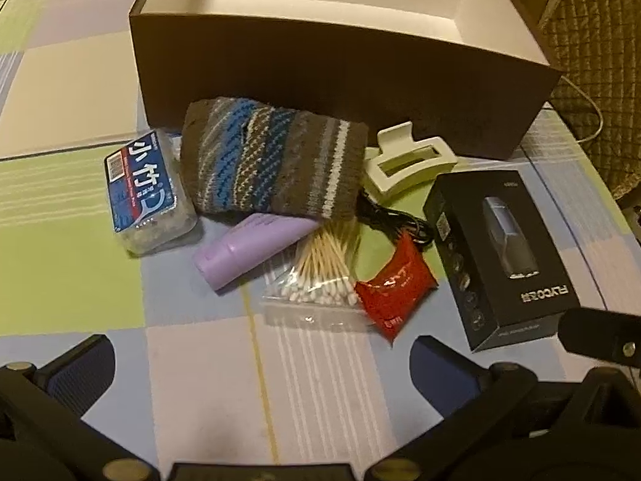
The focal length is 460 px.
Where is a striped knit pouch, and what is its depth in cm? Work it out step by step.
Location: (271, 163)
Edge pixels: (179, 154), (364, 164)
Size in the image = √((364 - 179)² + (164 - 154)²) = 185 px
True size ≈ 13.7 cm
Distance from the camera = focal length · true size / size in the image = 460 · 13.7 / 185 = 34.1 cm
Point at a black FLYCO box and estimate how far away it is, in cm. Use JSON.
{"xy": [500, 256], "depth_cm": 28.3}
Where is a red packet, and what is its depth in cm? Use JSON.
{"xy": [394, 290], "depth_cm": 28.1}
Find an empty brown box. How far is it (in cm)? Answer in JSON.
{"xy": [336, 82], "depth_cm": 33.6}
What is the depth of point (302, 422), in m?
0.27
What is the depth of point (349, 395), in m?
0.28
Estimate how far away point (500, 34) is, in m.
0.40
